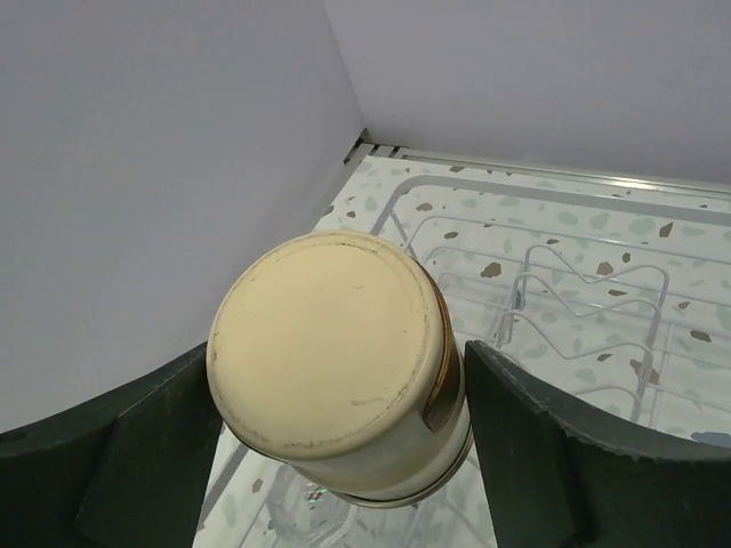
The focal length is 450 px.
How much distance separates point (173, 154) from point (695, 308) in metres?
0.425

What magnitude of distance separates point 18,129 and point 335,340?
11.46 inches

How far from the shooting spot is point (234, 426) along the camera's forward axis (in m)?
0.106

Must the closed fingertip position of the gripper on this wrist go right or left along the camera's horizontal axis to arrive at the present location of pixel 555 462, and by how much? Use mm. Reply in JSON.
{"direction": "right", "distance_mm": 42}

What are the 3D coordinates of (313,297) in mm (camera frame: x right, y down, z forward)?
(-16, 5, 118)

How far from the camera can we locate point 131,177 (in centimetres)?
34.5

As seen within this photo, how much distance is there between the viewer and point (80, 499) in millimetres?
71

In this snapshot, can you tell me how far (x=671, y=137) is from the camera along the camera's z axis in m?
0.402

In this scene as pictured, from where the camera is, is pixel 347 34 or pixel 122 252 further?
pixel 347 34

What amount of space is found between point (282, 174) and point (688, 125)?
0.391 metres

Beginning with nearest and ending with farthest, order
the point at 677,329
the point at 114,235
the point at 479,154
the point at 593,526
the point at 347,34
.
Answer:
the point at 593,526 → the point at 677,329 → the point at 114,235 → the point at 347,34 → the point at 479,154

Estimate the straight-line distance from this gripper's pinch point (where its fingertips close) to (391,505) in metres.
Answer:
0.054

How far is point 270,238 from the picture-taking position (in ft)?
1.617

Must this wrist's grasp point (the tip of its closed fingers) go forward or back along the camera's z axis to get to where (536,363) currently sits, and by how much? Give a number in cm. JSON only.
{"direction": "forward", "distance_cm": 18.5}

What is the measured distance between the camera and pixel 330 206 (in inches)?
20.63

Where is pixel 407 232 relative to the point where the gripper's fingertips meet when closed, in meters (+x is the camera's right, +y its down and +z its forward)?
(0.043, -0.070, 0.303)

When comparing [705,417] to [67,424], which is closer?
[67,424]

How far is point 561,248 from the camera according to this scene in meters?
0.386

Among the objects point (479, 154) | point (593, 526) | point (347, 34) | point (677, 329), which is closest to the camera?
point (593, 526)

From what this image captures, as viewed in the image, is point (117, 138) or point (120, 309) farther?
point (120, 309)

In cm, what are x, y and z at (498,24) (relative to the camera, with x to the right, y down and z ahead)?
(11.5, -23.2, 40.4)

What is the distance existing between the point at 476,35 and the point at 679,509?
1.497 ft

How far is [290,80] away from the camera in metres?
0.465

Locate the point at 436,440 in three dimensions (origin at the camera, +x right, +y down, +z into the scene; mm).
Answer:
(18, 45, 124)

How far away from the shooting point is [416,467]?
4.96 inches

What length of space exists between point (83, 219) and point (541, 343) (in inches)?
13.94

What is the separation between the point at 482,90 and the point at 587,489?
46.6 centimetres
